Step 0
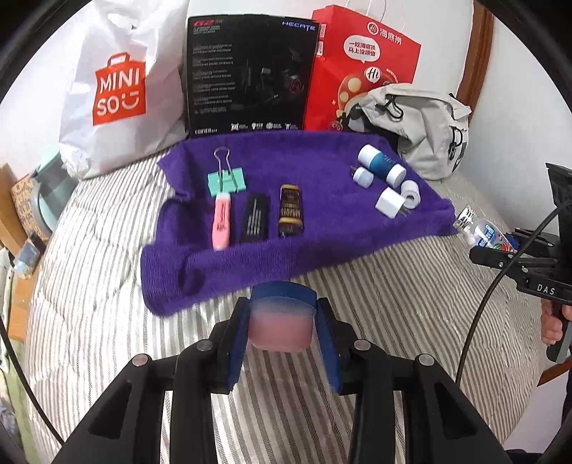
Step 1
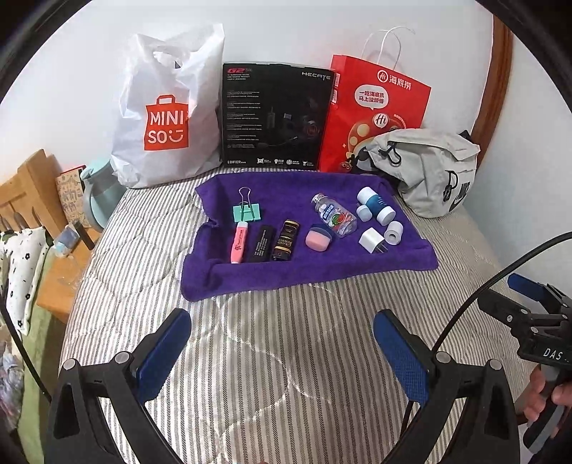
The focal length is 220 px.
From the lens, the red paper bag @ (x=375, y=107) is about 345 millimetres away.
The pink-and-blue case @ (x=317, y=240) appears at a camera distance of 310 millimetres.
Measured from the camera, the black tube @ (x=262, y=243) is 305 millimetres away.
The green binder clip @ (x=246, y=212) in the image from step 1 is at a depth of 340 millimetres.
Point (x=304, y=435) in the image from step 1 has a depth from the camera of 161 millimetres.
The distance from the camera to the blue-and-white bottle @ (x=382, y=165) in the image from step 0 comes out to 283 millimetres.
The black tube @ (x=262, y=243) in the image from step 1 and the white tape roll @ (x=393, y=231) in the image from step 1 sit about 211 millimetres from each other.
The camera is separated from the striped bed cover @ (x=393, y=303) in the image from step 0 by 182 millimetres.
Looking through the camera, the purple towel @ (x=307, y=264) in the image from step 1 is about 261 millimetres away.
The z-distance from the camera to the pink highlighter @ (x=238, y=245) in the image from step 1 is 297 millimetres.
